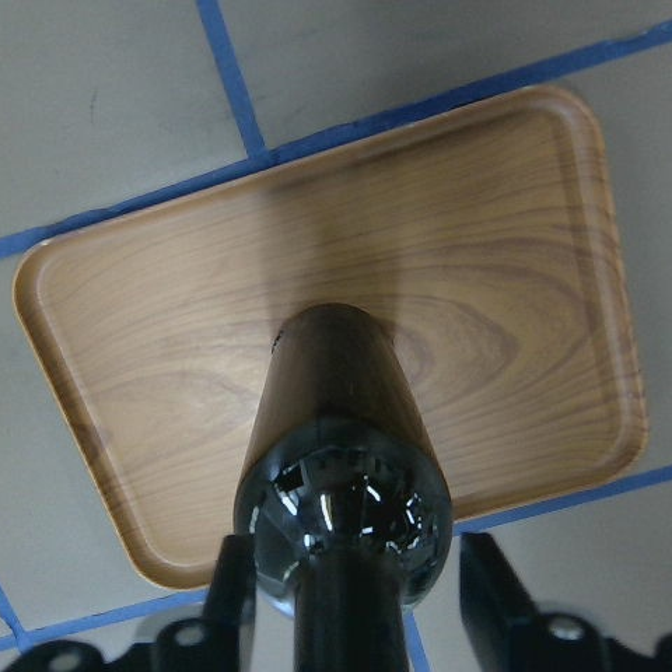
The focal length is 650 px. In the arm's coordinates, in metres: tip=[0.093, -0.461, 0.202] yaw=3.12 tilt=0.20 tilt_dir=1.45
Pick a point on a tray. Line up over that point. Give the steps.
Tray: at (462, 224)
Spot straight below the gripper: (353, 541)
Error right in the picture ≈ 0.065 m
Error up in the picture ≈ 0.058 m
Picture right, in the arm's axes = (cos(yaw), sin(yaw)) = (cos(3.12), sin(3.12)) = (-1.000, 0.022)
Picture up, in the arm's axes = (-sin(yaw), cos(yaw)) = (-0.022, -1.000)
Move = error right * picture right + error up * picture up = 0.065 * (-1.000, 0.022) + 0.058 * (-0.022, -1.000) = (-0.066, -0.057) m
Goal = tip + move = (0.093, -0.461) + (-0.066, -0.057) = (0.027, -0.518) m
Length of the move = sqrt((-0.066)^2 + (-0.057)^2) = 0.087 m
Lined up to begin with (within 0.02 m)? 0.087 >= 0.02, so no
